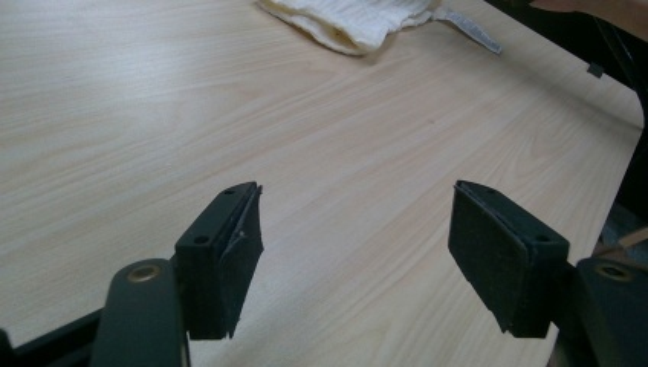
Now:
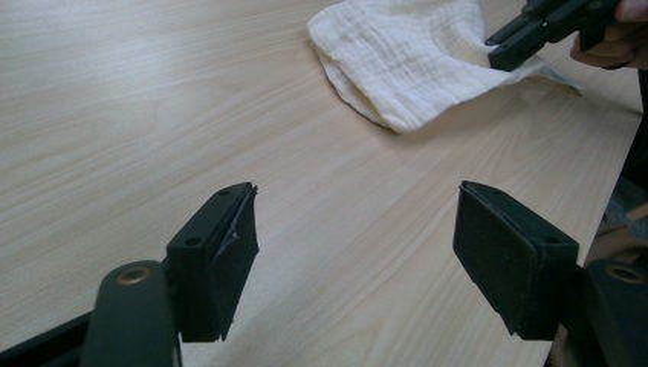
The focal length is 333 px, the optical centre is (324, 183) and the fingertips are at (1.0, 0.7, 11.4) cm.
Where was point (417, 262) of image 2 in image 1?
[425, 266]
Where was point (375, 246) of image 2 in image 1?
[385, 250]
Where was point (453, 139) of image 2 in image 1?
[460, 153]
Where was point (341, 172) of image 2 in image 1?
[354, 178]
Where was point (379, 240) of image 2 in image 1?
[389, 244]
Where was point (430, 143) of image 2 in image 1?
[440, 155]
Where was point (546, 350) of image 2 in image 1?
[545, 358]
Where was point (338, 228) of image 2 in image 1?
[350, 231]
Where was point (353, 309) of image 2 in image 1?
[363, 308]
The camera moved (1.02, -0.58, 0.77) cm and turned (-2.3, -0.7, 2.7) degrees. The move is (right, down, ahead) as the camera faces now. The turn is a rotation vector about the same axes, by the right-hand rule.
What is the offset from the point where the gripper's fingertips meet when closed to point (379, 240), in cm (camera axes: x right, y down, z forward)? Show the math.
Match in image 1: (389, 244)
Lens distortion: small
Corrected for the turn = (389, 244) rotated by (2.3, 0.7, -2.7) degrees = (395, 227)
Shift in x = 395 - 379 = 16 px
Pixels from centre = 395 - 324 = 71 px
Depth = (focal length * move right - pixels from centre * move ahead) / shift = (333 * 1.02 - 71 * 0.77) / 16 = (339.66 - 54.67) / 16 = 284.99 / 16 = 17.8 cm
Right of the camera = (x - centre x) * depth / focal length = (379 - 324) * 17.8 / 333 = 2.9 cm
Down from the camera = (y - centre y) * depth / focal length = (240 - 183) * 17.8 / 333 = 3.0 cm
Offset = (right, down, depth) - fingertips = (2.9, 3.0, 17.8) - (1.0, 0.7, 11.4) = (1.9, 2.3, 6.4) cm
Would the fingertips close on that exact spot? no
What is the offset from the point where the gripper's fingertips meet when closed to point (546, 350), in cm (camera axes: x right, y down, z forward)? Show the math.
Match in image 1: (545, 358)
Lens distortion: small
Corrected for the turn = (545, 358) rotated by (2.3, 0.7, -2.7) degrees = (554, 332)
Shift in y = 332 - 350 = -18 px
Pixels from centre = 332 - 183 = 149 px
Depth = (focal length * move down - pixels from centre * move ahead) / shift = (333 * (-0.58) - 149 * 0.77) / (-18) = (-193.14 - 114.73) / (-18) = -307.87 / (-18) = 17.1 cm
Right of the camera ≈ 11.5 cm
Down from the camera ≈ 8.7 cm
Offset = (right, down, depth) - fingertips = (11.5, 8.7, 17.1) - (1.0, 0.7, 11.4) = (10.5, 8.0, 5.7) cm
Would the fingertips close on that exact spot? no
